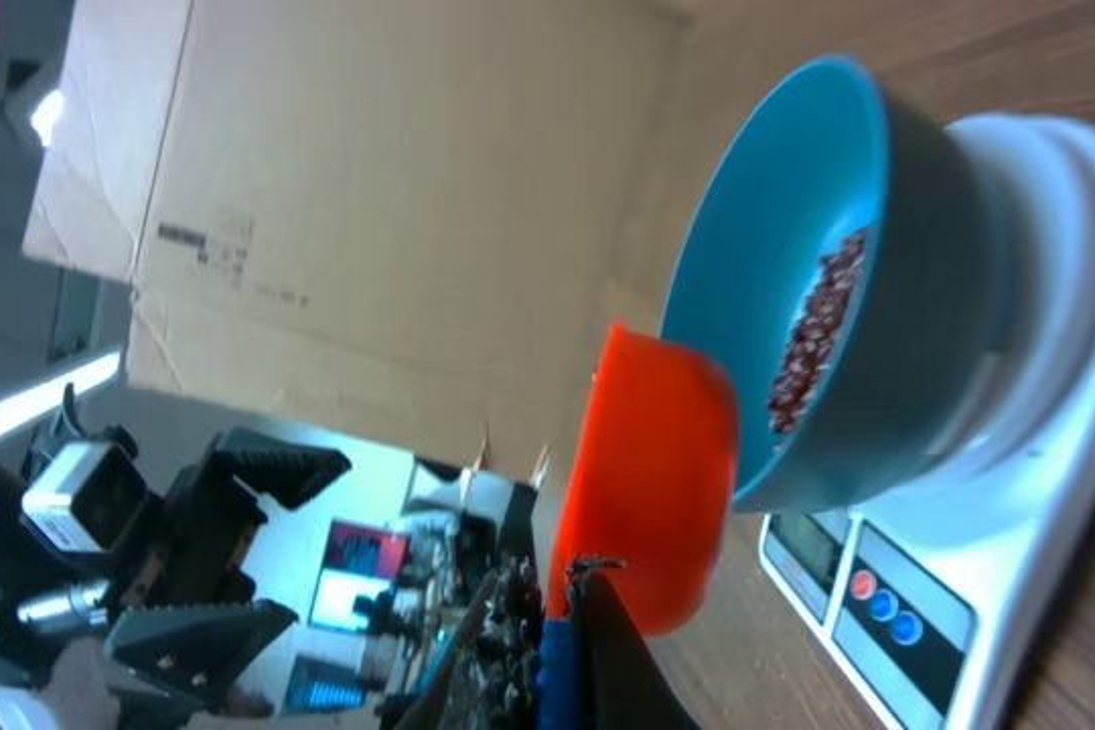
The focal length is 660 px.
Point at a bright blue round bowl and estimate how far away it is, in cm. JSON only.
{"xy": [842, 163], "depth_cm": 27.5}
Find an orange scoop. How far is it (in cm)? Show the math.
Location: (651, 479)
Endpoints: (574, 468), (728, 502)
Span in pixels = √((728 - 574)² + (502 - 468)²) = 158 px
Real span ≈ 2.9 cm
Distance from the camera = focal length · real span / span in pixels = 660 · 2.9 / 158 = 12.1 cm
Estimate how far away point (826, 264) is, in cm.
30.2
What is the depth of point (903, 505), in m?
0.245
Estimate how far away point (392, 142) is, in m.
0.955
